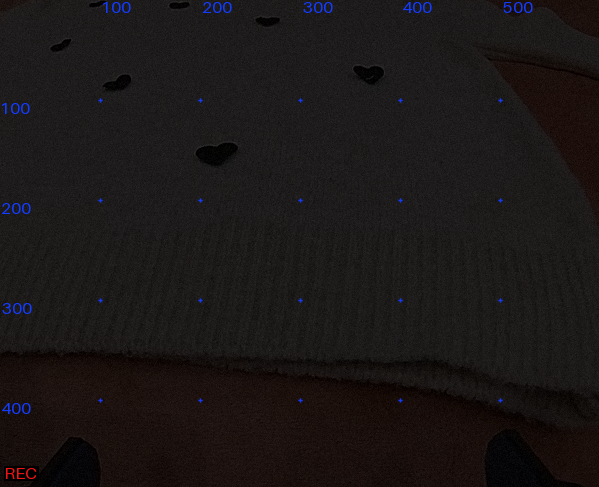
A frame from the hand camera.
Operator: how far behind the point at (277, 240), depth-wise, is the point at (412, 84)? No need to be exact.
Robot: 99 millimetres
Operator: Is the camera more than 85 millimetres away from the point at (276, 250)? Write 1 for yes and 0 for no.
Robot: 1
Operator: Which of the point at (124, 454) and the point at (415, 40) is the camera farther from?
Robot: the point at (415, 40)
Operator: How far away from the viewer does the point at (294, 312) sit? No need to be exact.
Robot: 147 millimetres
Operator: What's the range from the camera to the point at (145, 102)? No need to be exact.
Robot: 245 millimetres
